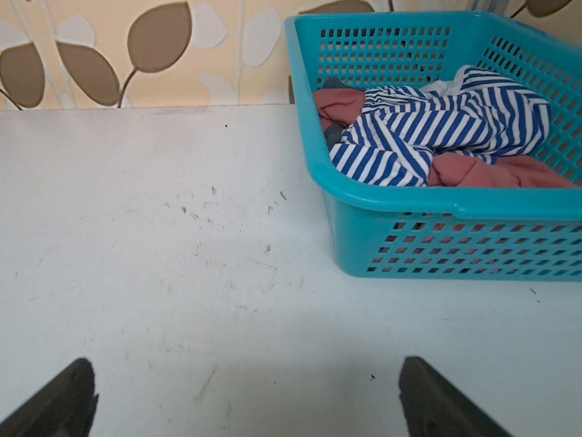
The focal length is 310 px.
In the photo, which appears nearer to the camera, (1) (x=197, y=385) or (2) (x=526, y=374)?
(1) (x=197, y=385)

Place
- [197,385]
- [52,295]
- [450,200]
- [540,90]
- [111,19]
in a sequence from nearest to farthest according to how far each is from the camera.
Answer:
[450,200] < [197,385] < [52,295] < [540,90] < [111,19]

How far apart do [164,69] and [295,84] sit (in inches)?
11.42

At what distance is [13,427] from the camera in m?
0.065

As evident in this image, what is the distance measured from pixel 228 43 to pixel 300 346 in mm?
389

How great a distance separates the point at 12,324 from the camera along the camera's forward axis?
19.1cm

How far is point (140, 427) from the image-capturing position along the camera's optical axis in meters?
0.165

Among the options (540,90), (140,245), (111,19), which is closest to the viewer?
(140,245)

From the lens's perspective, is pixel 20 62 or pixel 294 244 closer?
pixel 294 244

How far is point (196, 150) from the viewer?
35.2cm

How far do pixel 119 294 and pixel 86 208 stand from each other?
109 mm

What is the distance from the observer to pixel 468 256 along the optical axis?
21.7 centimetres

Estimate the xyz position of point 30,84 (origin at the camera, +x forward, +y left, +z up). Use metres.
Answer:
(0.411, 0.404, 0.194)

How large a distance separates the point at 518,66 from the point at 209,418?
422mm

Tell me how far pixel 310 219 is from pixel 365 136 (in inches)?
3.25

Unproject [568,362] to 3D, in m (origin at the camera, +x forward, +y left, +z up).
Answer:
(0.219, -0.164, -0.081)

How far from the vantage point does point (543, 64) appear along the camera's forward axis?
0.333 meters

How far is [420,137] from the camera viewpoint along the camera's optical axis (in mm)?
281

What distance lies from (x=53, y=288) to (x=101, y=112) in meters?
0.293

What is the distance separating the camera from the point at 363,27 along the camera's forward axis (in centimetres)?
40.0

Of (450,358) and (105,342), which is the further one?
(450,358)

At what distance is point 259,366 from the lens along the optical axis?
19.4cm

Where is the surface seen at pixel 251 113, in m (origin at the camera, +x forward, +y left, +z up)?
(0.424, 0.058, 0.139)
